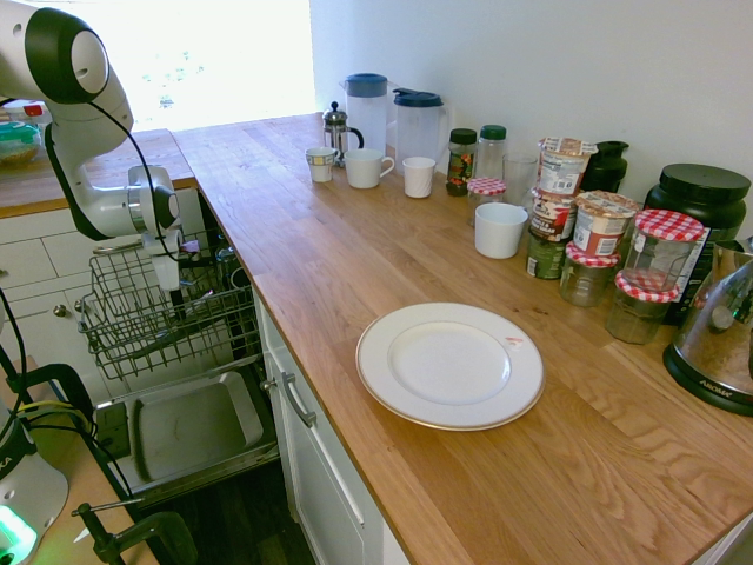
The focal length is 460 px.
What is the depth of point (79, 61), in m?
0.526
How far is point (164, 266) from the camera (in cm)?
95.4
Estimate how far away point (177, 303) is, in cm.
106.4
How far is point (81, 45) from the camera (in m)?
0.525
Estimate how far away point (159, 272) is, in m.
0.953
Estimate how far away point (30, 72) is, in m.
0.512
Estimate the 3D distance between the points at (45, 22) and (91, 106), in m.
0.171
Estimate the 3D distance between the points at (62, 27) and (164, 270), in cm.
52.6
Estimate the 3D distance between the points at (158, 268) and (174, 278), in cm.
3.7
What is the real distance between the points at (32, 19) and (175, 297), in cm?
65.0
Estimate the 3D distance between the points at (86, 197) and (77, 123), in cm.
19.8
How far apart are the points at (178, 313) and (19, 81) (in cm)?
63.5
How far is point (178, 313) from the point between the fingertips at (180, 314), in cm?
1.5
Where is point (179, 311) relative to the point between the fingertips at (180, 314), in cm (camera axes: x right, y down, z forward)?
0.4, -0.9, -1.6
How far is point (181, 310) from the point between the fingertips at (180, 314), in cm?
2.2
